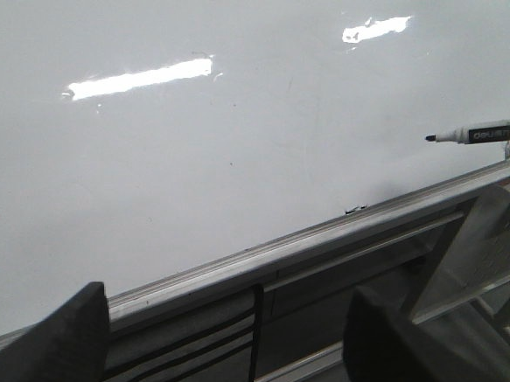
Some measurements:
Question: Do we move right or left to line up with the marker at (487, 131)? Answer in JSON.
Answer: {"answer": "right"}

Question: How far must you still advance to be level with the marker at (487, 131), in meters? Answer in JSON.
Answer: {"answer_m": 0.204}

